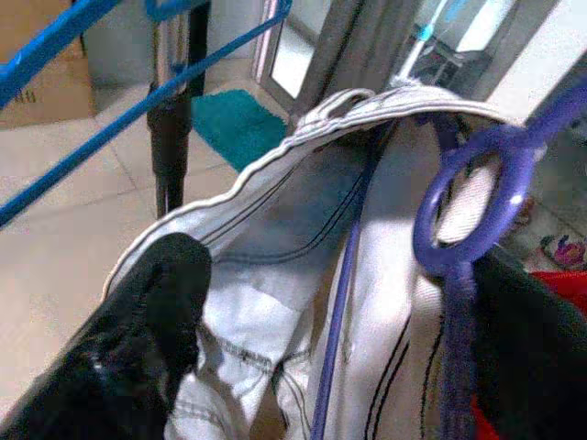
farther item, the spot at pixel <421, 42> vs the spot at pixel <493, 286> - The spot at pixel <421, 42>
closer to viewer the spot at pixel <510, 175> vs the spot at pixel <435, 34> - The spot at pixel <510, 175>
closest to lens, the spot at pixel <365, 74> or the spot at pixel <519, 286> - The spot at pixel <519, 286>
the spot at pixel <526, 95> depth estimate - 19.9 inches
straight-line distance the spot at pixel <365, 74> to the spot at pixel <526, 95> - 19.2 inches
